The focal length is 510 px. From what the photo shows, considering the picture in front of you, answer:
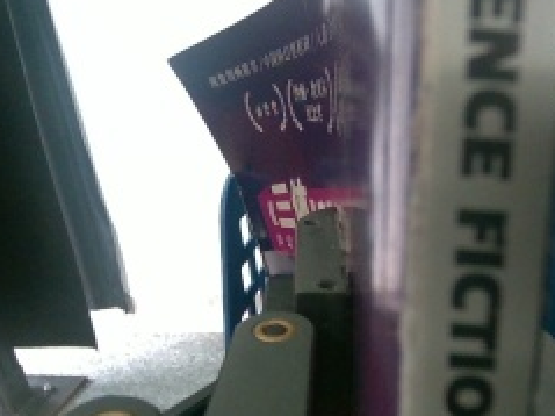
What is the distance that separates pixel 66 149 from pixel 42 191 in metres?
0.34

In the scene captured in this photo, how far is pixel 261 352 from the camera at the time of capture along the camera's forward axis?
69 mm

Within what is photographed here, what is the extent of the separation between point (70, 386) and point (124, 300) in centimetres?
40.5

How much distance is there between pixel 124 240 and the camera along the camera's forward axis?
1.82 meters

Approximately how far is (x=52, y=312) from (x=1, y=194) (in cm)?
34.4

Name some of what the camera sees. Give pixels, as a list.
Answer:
- book (477, 231)

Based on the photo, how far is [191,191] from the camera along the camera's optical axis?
5.553 feet

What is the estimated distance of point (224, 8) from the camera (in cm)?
149.7

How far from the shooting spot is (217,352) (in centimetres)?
156.7

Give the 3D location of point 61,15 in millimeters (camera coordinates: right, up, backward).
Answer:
(-656, 589, -1608)

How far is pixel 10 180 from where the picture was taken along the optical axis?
130.6 cm

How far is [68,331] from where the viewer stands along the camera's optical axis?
1.43 metres

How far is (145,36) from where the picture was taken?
1.57 metres

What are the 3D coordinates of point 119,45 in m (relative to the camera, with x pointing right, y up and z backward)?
(-0.480, 0.498, -1.600)

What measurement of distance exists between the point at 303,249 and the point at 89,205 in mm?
1726

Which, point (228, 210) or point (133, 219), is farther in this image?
point (133, 219)

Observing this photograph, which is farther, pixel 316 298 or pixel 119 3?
pixel 119 3

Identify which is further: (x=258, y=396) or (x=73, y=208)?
(x=73, y=208)
